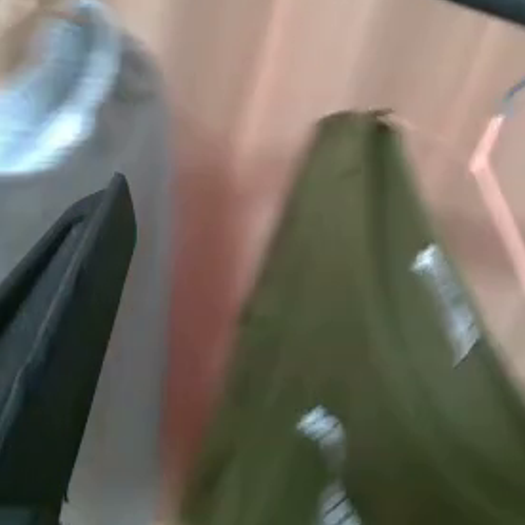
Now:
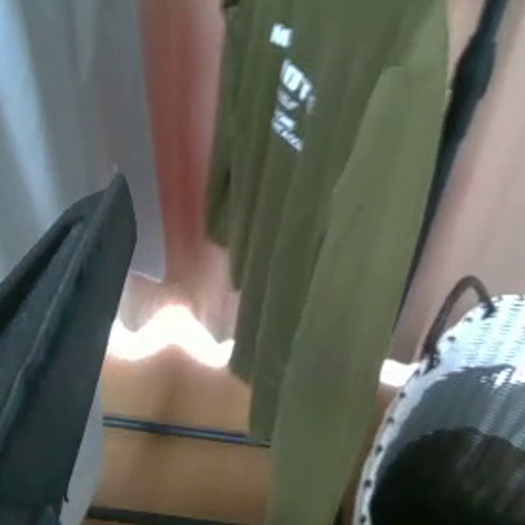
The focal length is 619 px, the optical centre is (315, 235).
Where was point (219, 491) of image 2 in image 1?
out of view
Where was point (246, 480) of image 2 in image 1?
out of view
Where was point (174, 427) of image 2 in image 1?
out of view
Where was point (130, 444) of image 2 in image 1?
out of view
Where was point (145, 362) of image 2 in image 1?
out of view
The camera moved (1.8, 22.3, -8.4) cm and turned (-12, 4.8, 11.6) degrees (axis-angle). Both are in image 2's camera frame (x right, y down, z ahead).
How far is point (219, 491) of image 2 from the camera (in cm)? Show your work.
In image 1: out of view, so can't triangulate
Depth by eye: about 98.6 cm
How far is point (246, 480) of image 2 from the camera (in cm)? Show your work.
In image 1: out of view, so can't triangulate
Depth by eye: about 100.5 cm
